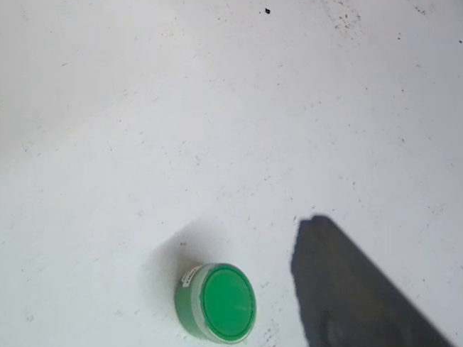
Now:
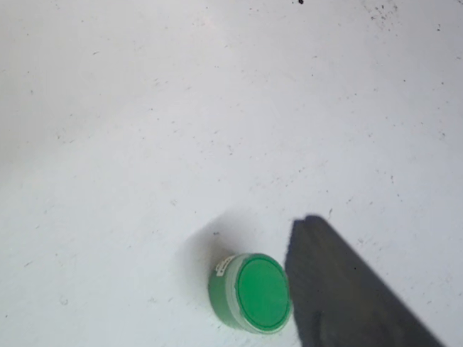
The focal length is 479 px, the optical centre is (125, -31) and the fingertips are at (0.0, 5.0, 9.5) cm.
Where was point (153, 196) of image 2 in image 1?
[121, 208]
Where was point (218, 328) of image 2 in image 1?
[184, 339]
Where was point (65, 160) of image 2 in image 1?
[32, 172]
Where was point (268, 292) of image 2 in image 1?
[232, 301]
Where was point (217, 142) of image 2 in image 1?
[185, 153]
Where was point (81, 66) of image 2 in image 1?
[49, 77]
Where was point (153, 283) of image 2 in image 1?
[120, 296]
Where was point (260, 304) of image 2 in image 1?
[224, 314]
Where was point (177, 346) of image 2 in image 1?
out of view
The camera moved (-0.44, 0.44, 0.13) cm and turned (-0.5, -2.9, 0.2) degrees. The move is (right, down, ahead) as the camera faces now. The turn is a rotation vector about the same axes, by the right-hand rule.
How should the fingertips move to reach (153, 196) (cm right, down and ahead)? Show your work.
In image 1: (121, 208)
Lens distortion: small
With the camera's turn undone = (121, 208) rotated by (0.5, 2.9, -0.2) degrees = (146, 203)
Shift in x = 146 - 153 = -7 px, too small to triangulate
Estimated depth ≈ 28.6 cm
Right of the camera ≈ 1.7 cm
Down from the camera ≈ 12.7 cm
From the fingertips = (right, down, depth) - fingertips = (1.7, 12.7, 28.6) - (0.0, 5.0, 9.5) = (1.7, 7.7, 19.1) cm
Would closing now pinch that exact spot? no
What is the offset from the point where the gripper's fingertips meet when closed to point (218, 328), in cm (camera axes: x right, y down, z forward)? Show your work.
In image 1: (184, 339)
Lens distortion: small
With the camera's turn undone = (184, 339) rotated by (0.5, 2.9, -0.2) degrees = (210, 335)
Shift in x = 210 - 218 = -8 px, too small to triangulate
Estimated depth ≈ 26.1 cm
Right of the camera ≈ 5.1 cm
Down from the camera ≈ 18.4 cm
From the fingertips = (right, down, depth) - fingertips = (5.1, 18.4, 26.1) - (0.0, 5.0, 9.5) = (5.1, 13.4, 16.6) cm
Would closing now pinch that exact spot? no
